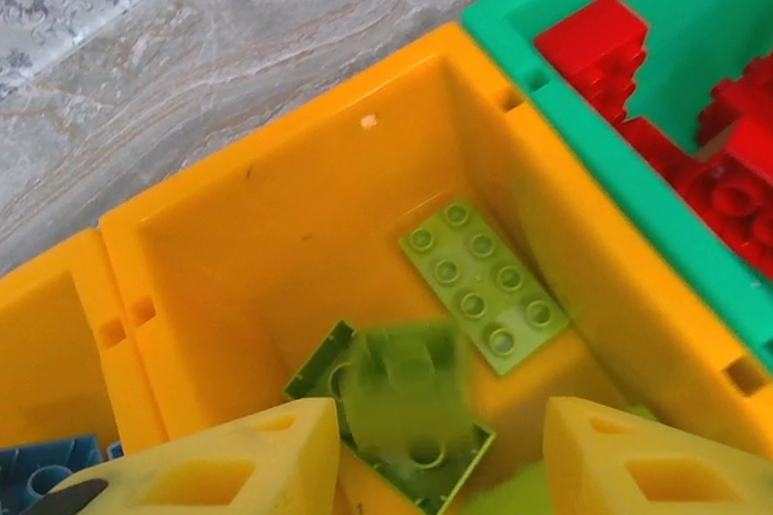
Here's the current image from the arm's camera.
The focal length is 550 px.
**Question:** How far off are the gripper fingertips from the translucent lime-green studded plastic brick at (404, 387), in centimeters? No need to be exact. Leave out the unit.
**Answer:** 9

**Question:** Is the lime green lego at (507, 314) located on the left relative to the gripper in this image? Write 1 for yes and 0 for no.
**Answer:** 0

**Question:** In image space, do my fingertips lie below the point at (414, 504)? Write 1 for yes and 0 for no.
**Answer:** 0

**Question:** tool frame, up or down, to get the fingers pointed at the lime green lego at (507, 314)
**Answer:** down

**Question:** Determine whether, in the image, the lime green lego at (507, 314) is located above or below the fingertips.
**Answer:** above

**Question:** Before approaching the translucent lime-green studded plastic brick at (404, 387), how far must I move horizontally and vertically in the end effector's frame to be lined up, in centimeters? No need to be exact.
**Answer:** left: 1, then down: 5

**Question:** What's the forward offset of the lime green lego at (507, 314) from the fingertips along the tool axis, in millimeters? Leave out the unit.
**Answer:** 92

